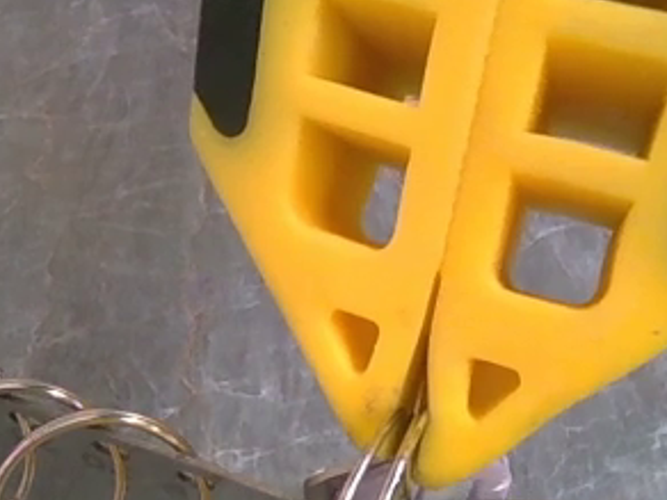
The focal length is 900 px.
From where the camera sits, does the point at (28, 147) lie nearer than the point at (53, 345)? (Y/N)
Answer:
N.
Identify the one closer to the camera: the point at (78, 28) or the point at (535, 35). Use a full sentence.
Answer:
From the camera's viewpoint, the closer of the point at (78, 28) and the point at (535, 35) is the point at (535, 35).
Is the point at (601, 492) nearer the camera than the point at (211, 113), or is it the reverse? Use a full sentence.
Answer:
Between the point at (601, 492) and the point at (211, 113), the one that comes first in depth is the point at (211, 113).
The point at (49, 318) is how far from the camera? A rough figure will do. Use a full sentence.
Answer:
The depth of the point at (49, 318) is 32 cm.
